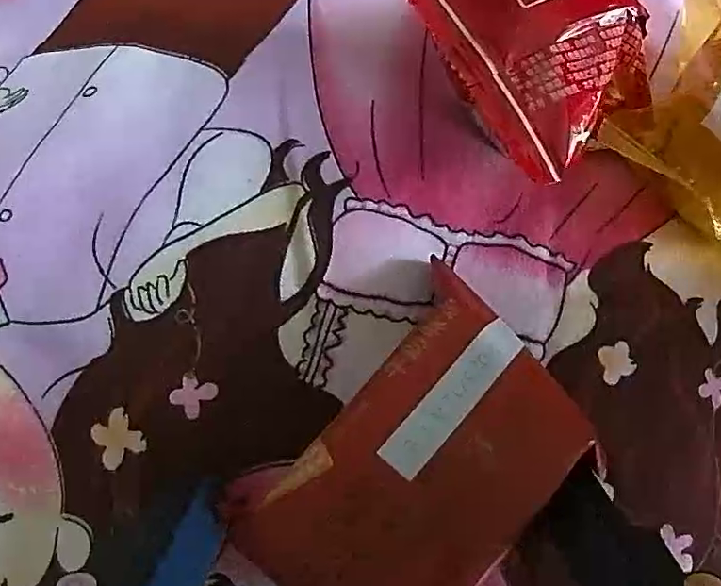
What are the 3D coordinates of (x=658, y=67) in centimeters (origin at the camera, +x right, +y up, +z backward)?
(10.2, 8.0, -17.1)

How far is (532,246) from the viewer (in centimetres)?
14.0

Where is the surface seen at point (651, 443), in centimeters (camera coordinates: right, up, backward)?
(6.8, -3.5, -12.0)

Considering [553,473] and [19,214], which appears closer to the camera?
[553,473]

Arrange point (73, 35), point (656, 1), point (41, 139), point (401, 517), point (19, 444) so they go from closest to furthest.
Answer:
point (401, 517) → point (19, 444) → point (41, 139) → point (73, 35) → point (656, 1)

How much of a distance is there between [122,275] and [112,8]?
0.104 m

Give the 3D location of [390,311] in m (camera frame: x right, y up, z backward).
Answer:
(0.007, -0.004, -0.132)

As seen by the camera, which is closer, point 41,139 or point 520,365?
point 520,365

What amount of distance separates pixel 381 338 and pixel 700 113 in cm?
9.3

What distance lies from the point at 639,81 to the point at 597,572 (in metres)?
0.112

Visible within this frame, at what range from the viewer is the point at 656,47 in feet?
0.576

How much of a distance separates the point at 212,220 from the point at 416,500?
81 millimetres

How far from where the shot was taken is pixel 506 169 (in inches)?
5.86

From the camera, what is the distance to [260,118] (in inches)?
5.77

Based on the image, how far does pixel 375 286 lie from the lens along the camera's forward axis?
134mm

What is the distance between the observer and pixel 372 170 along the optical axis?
144mm

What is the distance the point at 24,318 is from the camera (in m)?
0.125

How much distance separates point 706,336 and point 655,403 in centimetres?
2.5

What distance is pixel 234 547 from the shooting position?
0.102m

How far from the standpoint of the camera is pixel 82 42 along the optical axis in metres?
0.160

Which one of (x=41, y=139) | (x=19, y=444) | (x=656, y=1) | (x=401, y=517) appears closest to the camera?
(x=401, y=517)

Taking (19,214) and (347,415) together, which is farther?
(19,214)
